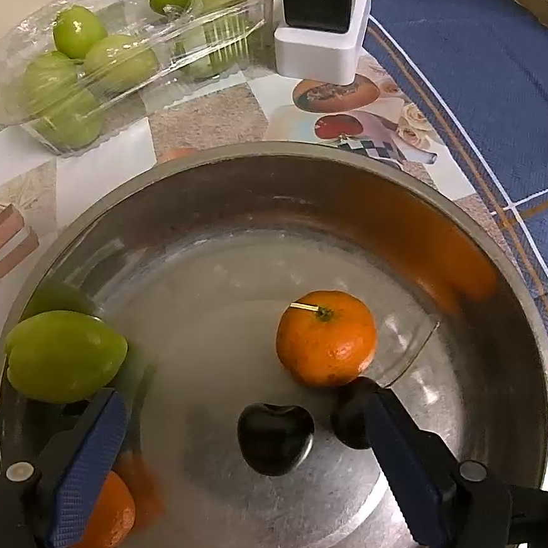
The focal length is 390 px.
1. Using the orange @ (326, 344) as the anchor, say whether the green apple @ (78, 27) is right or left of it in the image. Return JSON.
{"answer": "left"}
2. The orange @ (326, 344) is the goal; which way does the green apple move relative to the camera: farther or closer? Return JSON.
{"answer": "closer"}
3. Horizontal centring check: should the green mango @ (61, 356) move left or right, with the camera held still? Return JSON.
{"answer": "right"}
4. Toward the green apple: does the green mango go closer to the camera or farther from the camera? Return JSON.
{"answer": "farther"}
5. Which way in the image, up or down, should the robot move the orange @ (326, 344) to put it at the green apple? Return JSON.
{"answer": "up"}
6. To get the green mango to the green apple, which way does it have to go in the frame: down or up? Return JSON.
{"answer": "up"}
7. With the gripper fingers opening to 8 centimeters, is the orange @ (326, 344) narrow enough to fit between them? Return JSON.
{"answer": true}
